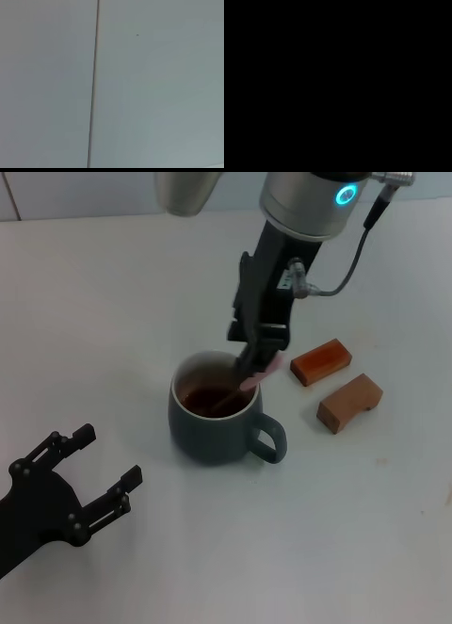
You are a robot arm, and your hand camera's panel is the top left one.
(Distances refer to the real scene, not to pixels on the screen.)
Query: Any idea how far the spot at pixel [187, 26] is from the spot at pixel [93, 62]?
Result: 19.1 centimeters
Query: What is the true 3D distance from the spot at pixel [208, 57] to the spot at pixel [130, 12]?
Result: 19.2 centimeters
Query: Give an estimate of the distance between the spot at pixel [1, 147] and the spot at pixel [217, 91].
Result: 40.4 centimeters
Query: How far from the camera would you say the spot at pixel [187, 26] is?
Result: 72.8 centimeters
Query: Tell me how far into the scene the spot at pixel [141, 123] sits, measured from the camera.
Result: 68.4 centimeters
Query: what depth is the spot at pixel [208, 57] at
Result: 77.6 centimeters
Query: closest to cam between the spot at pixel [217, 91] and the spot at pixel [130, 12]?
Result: The spot at pixel [130, 12]
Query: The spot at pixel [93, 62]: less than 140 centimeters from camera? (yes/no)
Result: Yes
